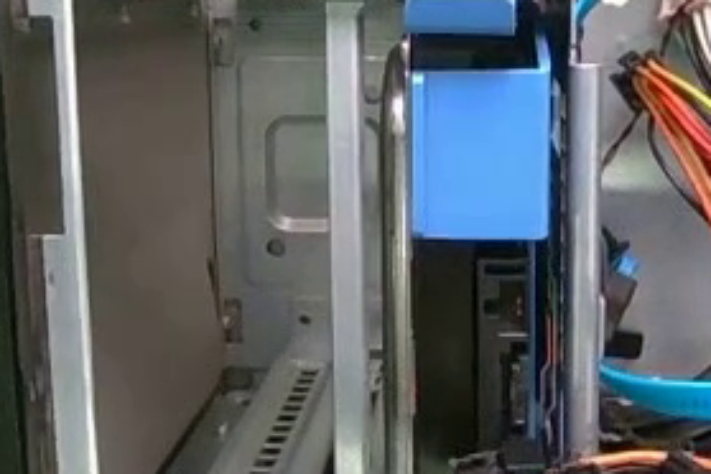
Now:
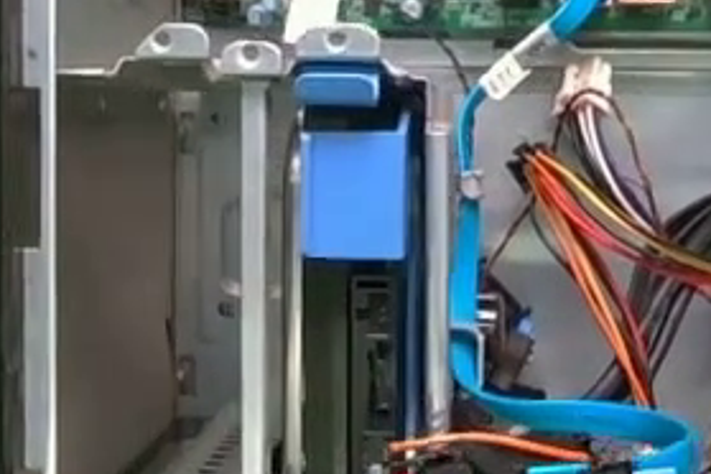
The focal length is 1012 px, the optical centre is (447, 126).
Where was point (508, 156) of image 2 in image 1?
[612, 68]
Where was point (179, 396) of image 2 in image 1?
[226, 346]
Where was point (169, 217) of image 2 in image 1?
[206, 142]
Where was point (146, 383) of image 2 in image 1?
[190, 339]
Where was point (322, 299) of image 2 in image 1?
[438, 285]
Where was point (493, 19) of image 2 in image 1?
out of view
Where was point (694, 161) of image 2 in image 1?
out of view
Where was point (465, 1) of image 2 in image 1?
out of view
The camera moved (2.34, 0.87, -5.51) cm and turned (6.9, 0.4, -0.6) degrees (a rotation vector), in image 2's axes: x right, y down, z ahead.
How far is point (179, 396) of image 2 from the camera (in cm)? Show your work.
In image 1: (226, 346)
Lens distortion: small
Without the rotation = (226, 346) rotated by (-6.9, -0.4, 0.6) degrees = (208, 476)
Shift in y = 476 - 396 = 80 px
Pixels from centre = 476 - 126 = 350 px
Depth = (focal length * move down - pixels from centre * move ahead) / shift = (1012 * 0.87 - 350 * (-5.51)) / 80 = (880.44 - (-1928.5)) / 80 = 2808.94 / 80 = 35.1 cm
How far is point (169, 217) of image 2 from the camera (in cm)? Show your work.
In image 1: (206, 142)
Lens distortion: small
Without the rotation = (206, 142) rotated by (-6.9, -0.4, 0.6) degrees = (195, 262)
Shift in y = 262 - 217 = 45 px
Pixels from centre = 262 - 126 = 136 px
Depth = (focal length * move down - pixels from centre * move ahead) / shift = (1012 * 0.87 - 136 * (-5.51)) / 45 = (880.44 - (-749.36)) / 45 = 1629.8 / 45 = 36.2 cm
